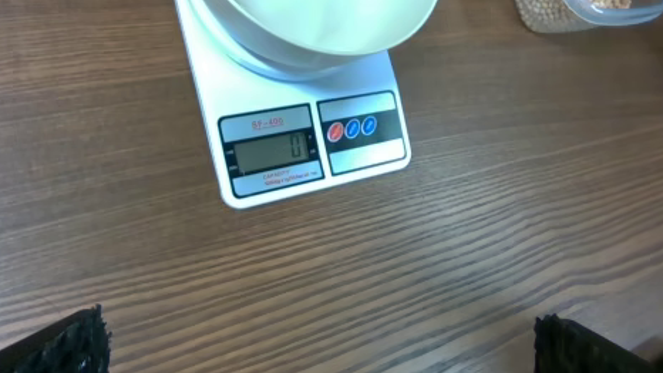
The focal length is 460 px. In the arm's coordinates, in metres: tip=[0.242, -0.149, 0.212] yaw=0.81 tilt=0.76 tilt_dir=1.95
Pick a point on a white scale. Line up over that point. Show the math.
White scale: at (308, 135)
Where the gripper would land: (202, 294)
Gap right in the image ≈ 0.064 m
Gap up in the image ≈ 0.110 m
Image right, in the arm's axes = (cos(yaw), sin(yaw)) = (cos(0.81), sin(0.81)) = (0.689, 0.724)
Image up, in the arm's axes = (-sin(yaw), cos(yaw)) = (-0.724, 0.689)
Move = gap right · image right + gap up · image up = 0.064 · (0.689, 0.724) + 0.110 · (-0.724, 0.689) = (-0.036, 0.122) m
New position = tip + move = (0.242, -0.149) + (-0.036, 0.122) = (0.206, -0.027) m
Length of the move = √((-0.036)² + 0.122²) = 0.127 m
Lined up before the move (within 0.02 m)? 0.127 ≥ 0.02, so no
